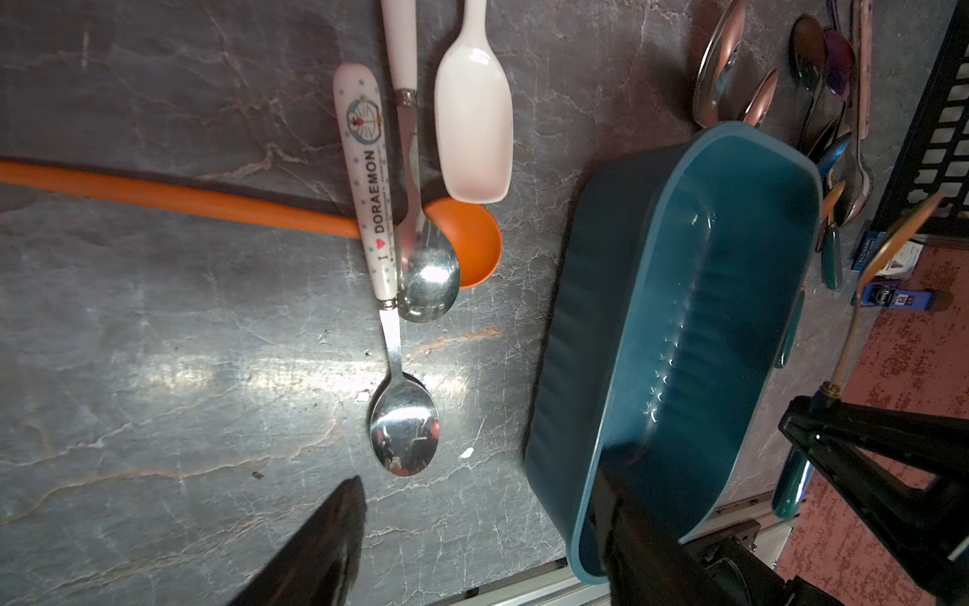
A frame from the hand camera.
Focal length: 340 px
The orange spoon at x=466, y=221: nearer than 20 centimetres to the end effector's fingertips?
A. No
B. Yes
B
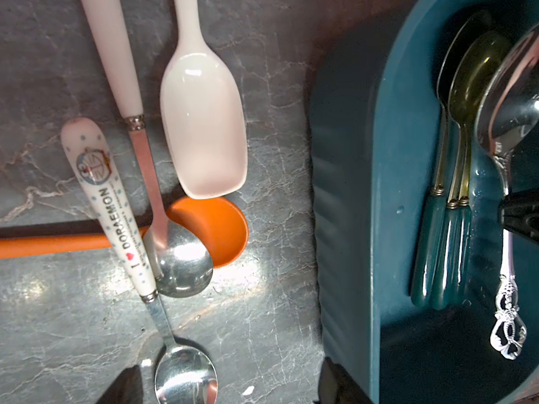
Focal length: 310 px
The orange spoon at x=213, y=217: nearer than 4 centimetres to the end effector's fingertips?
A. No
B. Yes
A
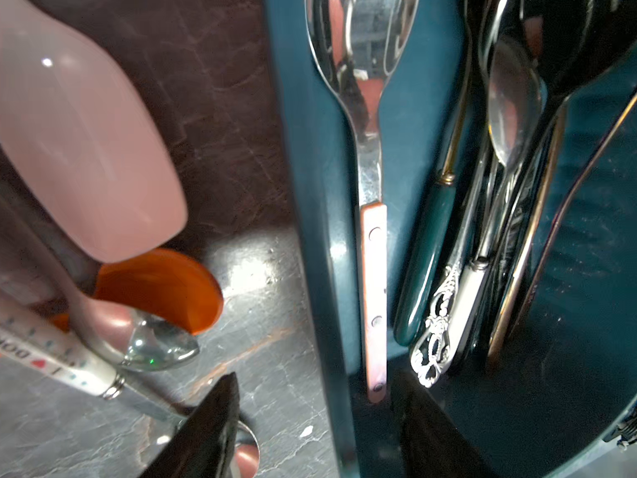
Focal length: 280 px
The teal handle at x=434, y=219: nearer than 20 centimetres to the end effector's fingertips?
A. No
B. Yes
B
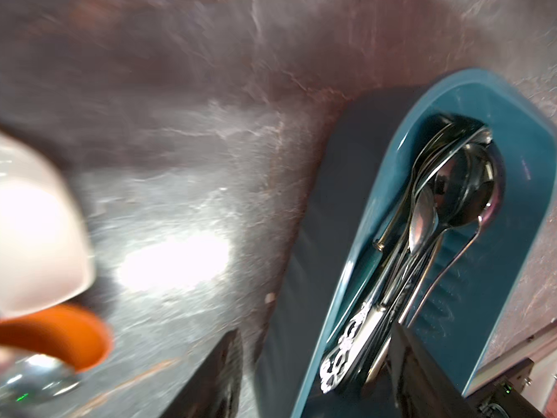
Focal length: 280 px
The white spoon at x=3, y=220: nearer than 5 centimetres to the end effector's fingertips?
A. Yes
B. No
B
